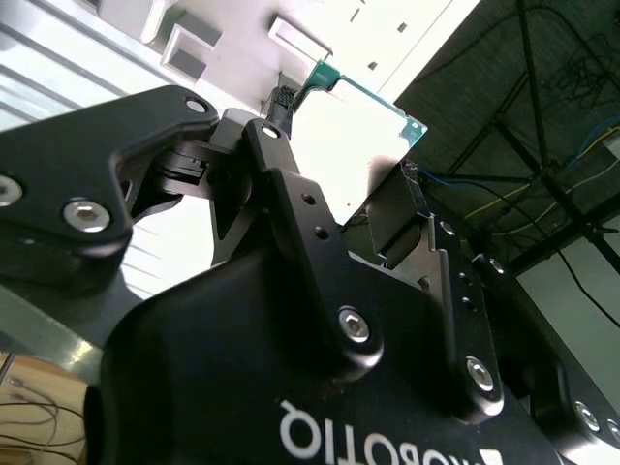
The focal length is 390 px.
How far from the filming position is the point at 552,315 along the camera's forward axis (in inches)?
48.67

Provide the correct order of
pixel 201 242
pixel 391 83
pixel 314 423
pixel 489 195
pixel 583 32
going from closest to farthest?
pixel 314 423
pixel 391 83
pixel 201 242
pixel 583 32
pixel 489 195

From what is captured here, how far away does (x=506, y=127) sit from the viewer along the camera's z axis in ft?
4.151

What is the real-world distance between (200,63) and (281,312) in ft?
1.116

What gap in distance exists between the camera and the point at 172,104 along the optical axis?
0.335 feet

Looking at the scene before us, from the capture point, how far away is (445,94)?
47.79 inches

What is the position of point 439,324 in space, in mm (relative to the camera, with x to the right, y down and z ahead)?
(31, 22, 89)

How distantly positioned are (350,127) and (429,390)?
97 millimetres

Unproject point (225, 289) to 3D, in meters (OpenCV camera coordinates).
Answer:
(-0.015, 0.011, 0.071)

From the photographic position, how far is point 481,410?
73 millimetres

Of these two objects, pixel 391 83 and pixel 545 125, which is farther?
pixel 545 125

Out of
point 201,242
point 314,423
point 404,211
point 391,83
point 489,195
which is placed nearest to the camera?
point 314,423

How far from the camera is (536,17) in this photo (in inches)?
42.36

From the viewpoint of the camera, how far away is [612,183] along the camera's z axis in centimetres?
146.3

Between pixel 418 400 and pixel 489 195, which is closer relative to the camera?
pixel 418 400

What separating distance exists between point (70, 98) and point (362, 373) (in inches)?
16.55

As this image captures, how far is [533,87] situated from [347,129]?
1.115m

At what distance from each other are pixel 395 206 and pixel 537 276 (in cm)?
136.0

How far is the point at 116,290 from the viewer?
0.067m

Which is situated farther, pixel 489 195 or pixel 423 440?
pixel 489 195

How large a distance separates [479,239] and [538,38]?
0.789 meters

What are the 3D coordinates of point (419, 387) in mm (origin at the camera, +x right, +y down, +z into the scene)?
(23, 32, 78)

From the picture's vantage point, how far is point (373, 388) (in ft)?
0.233
